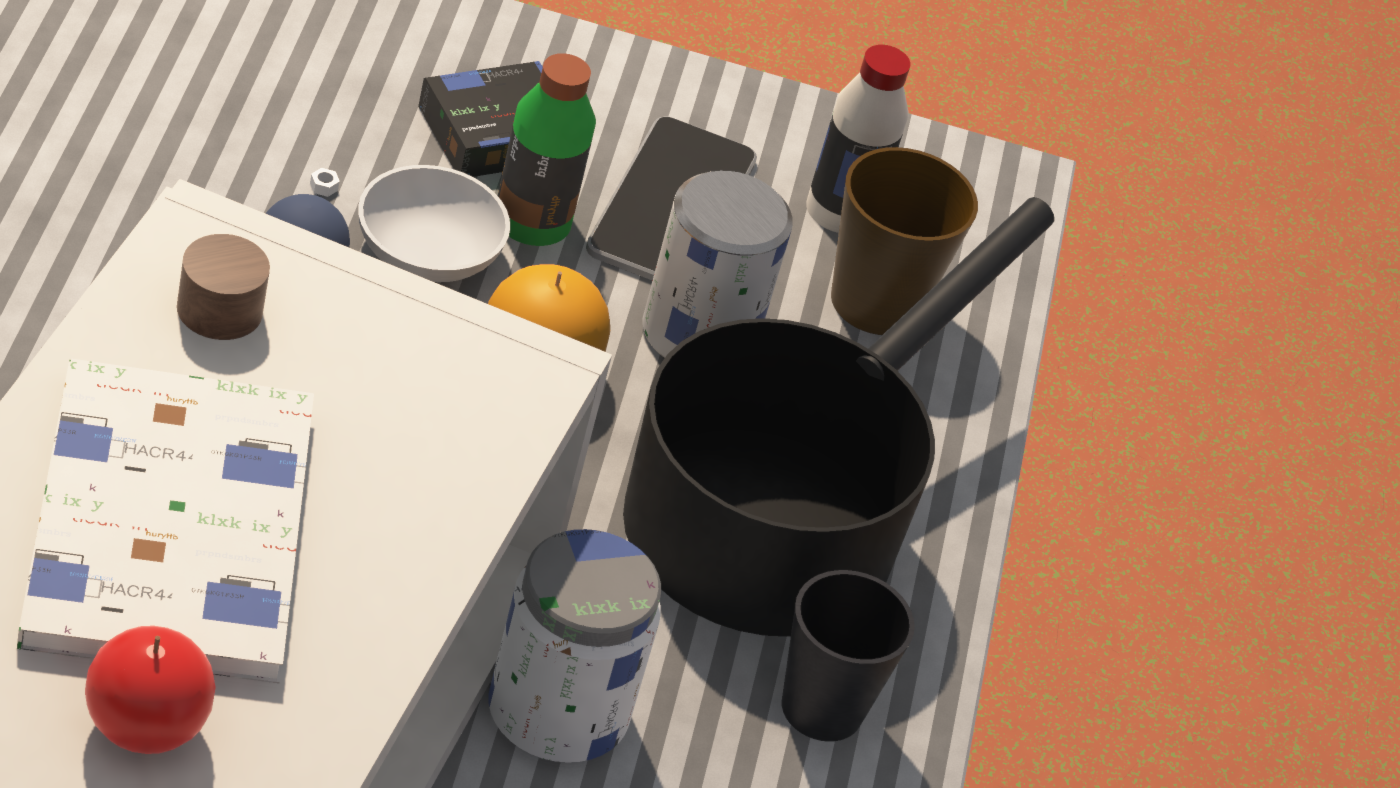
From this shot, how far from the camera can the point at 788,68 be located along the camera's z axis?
12.563 ft

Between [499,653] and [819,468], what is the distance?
29.4cm

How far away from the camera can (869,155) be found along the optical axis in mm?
2191

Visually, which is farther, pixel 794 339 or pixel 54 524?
pixel 794 339

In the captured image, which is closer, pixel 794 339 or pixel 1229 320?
pixel 794 339

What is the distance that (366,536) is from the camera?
1778 millimetres

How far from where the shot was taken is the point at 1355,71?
403.6 cm

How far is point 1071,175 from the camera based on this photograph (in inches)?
93.35

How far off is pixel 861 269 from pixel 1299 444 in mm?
1486

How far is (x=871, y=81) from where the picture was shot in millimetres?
2204

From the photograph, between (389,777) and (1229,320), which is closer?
(389,777)

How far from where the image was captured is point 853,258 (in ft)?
7.155

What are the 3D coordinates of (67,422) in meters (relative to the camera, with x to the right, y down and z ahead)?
(-0.323, 0.015, 1.771)

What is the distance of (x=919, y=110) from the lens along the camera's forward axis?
3.824 m

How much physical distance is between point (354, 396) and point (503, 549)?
0.120m

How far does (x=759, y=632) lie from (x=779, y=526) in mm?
93

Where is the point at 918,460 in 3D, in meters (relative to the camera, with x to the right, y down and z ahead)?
(0.129, 0.039, 2.043)
